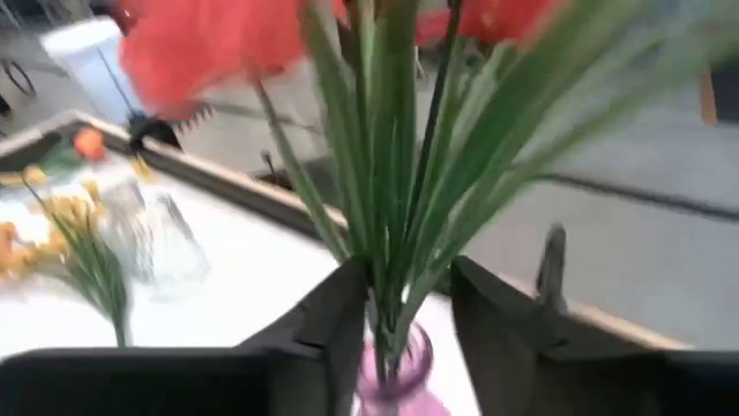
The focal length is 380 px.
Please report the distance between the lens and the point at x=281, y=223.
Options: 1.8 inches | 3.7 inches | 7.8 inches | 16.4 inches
16.4 inches
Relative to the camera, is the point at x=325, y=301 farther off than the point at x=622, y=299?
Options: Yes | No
No
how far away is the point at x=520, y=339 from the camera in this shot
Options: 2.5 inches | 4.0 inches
2.5 inches
